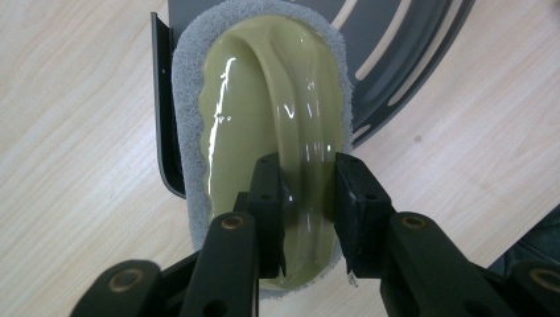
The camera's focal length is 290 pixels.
Operator: Between the spot at pixel 472,145 and the spot at pixel 38,89, which is nearer the lens? Reply in plain English.
Robot: The spot at pixel 38,89 sits closer.
Operator: Judging by depth only, is the spot at pixel 145,136 nearer to the viewer than the spot at pixel 548,138? (yes/no)
Robot: yes
Operator: Along the viewing direction, how far away is the spot at pixel 423,110? Answer in centimetres. Reply in plain English.
Robot: Approximately 24.4 centimetres.
Operator: Let me know the depth of the spot at pixel 386,169. Answer in centimetres. Reply in plain English.
Robot: 25.1 centimetres from the camera.
Operator: Estimate how far from the lens the spot at pixel 81,262 is. Answer in centimetres. Reply in plain English.
Robot: Looks like 23.9 centimetres.
Operator: What is the direct line distance between the spot at pixel 81,262 and the spot at pixel 386,169? Answer in centimetres. Reply in plain English.
Robot: 27.1 centimetres
Operator: how far is the spot at pixel 145,136 from the spot at pixel 548,138 in real life
Answer in centimetres. Reply in plain English.
Robot: They're about 35.3 centimetres apart.
